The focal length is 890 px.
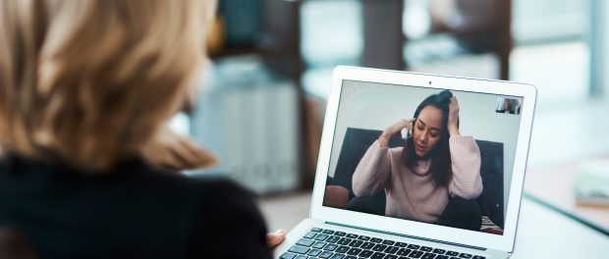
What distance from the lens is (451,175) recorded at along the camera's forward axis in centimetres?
143

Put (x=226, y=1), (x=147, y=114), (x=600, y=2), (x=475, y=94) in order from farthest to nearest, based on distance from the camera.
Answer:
(x=600, y=2) > (x=226, y=1) > (x=475, y=94) > (x=147, y=114)

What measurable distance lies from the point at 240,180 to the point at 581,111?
192cm

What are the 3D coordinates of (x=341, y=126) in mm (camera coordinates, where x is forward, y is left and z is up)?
(1515, -63, 6)

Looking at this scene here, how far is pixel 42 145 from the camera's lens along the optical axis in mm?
959

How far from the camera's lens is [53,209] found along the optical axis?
97 centimetres

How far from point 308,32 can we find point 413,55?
1.47 feet

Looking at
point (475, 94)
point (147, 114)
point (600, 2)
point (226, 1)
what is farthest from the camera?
point (600, 2)

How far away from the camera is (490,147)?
1424 mm

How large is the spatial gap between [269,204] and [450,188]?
6.47ft

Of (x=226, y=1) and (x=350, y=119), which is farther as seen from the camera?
(x=226, y=1)

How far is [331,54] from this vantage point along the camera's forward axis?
3.72 m

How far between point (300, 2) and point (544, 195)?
1.56 metres

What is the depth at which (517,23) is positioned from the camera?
437cm

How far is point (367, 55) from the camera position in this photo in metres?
3.38

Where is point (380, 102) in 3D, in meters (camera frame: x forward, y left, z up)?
(1.49, -0.13, 0.05)

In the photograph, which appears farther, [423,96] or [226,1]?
[226,1]

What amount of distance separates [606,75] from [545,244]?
3.12 m

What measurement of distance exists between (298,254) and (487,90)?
0.40 meters

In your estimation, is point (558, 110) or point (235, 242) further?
point (558, 110)

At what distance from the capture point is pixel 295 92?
3.29m

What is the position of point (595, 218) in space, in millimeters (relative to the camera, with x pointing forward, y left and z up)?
(1686, -552, -168)

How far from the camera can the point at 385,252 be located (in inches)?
55.4
